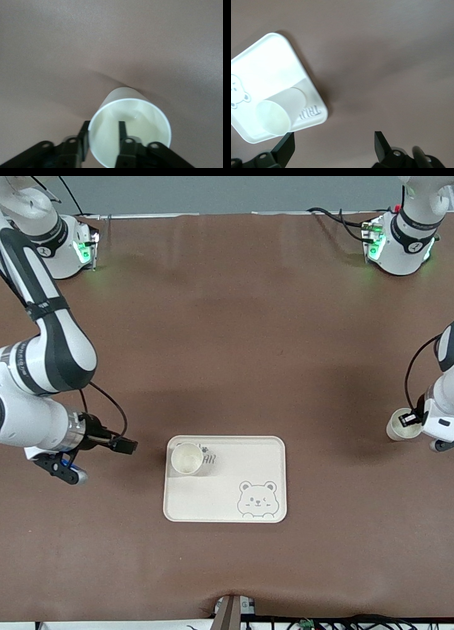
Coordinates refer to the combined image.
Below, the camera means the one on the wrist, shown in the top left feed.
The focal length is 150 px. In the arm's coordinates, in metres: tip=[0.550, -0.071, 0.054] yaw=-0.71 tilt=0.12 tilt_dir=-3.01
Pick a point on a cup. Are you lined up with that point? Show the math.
Cup: pixel (142, 115)
Where the gripper would land: (105, 128)
Error right in the image ≈ 0.046 m
Error up in the image ≈ 0.004 m
Image right, in the arm's axes = (cos(yaw), sin(yaw)) = (cos(-0.71), sin(-0.71)) = (0.758, -0.652)
Image up, in the arm's axes = (-sin(yaw), cos(yaw)) = (0.652, 0.758)
Move = error right · image right + error up · image up = 0.046 · (0.758, -0.652) + 0.004 · (0.652, 0.758) = (0.037, -0.027) m
New position = tip + move = (0.550, -0.071) + (0.037, -0.027) = (0.587, -0.098) m
Distance to move = √(0.037² + (-0.027)²) = 0.046 m
Lined up (within 0.02 m)? 0.046 ≥ 0.02, so no
